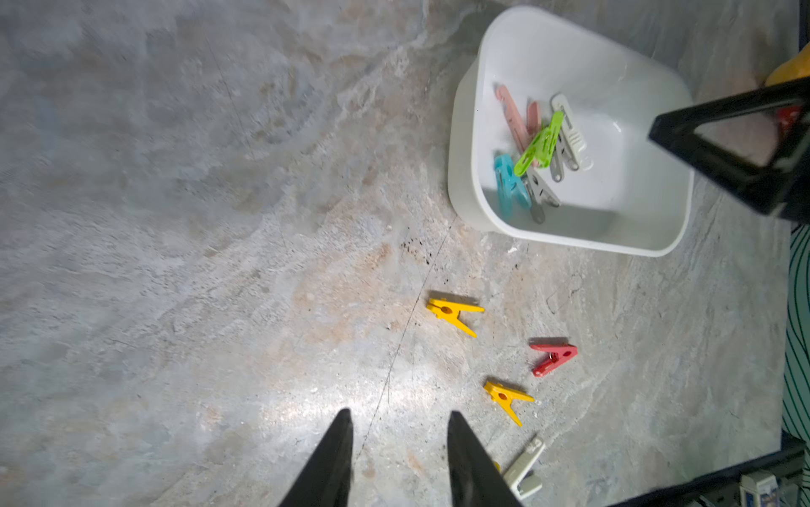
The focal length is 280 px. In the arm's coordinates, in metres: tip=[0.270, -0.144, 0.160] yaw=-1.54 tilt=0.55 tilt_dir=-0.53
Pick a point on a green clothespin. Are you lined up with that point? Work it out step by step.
Green clothespin: at (544, 143)
Spot straight below the gripper: (344, 321)
Offset right in the picture ≈ 0.191 m
Offset up in the picture ≈ 0.152 m
Picture right, in the arm's axes = (cos(yaw), sin(yaw)) = (cos(-1.54), sin(-1.54)) = (0.031, -1.000)
Picture up, in the arm's axes = (-sin(yaw), cos(yaw)) = (1.000, 0.031)
Move = offset right × picture right + offset up × picture up = 0.191 × (0.031, -1.000) + 0.152 × (1.000, 0.031) = (0.158, -0.186) m
Goal = tip + move = (0.270, -0.144) + (0.158, -0.186) = (0.428, -0.330) m
Distance to move = √(0.158² + (-0.186)²) = 0.244 m
Lined up (within 0.02 m)? 0.244 ≥ 0.02, so no
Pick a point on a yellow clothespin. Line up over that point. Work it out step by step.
Yellow clothespin: at (445, 309)
Spot straight below the gripper: (344, 321)
Offset right in the picture ≈ 0.093 m
Offset up in the picture ≈ 0.004 m
Picture right, in the arm's axes = (cos(yaw), sin(yaw)) = (cos(-1.54), sin(-1.54)) = (0.031, -1.000)
Picture up, in the arm's axes = (-sin(yaw), cos(yaw)) = (1.000, 0.031)
Move = offset right × picture right + offset up × picture up = 0.093 × (0.031, -1.000) + 0.004 × (1.000, 0.031) = (0.007, -0.093) m
Goal = tip + move = (0.270, -0.144) + (0.007, -0.093) = (0.277, -0.237) m
Distance to move = √(0.007² + (-0.093)²) = 0.093 m
Already lined up (within 0.02 m)? 0.093 ≥ 0.02, so no
